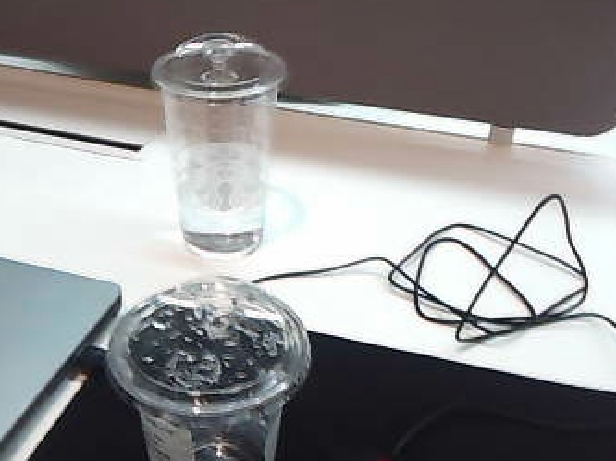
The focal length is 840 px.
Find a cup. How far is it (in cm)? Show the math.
Pixel: (211, 356)
Opposite edges: (145, 433), (307, 368)
Span in pixels = sqrt((307 - 145)^2 + (433 - 368)^2) = 175 px
Actual span ≈ 8.1 cm
Depth = focal length * actual span / span in pixels = 840 * 8.1 / 175 = 38.9 cm
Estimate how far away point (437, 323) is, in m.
0.583
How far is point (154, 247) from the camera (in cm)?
66.4
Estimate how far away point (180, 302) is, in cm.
41.8
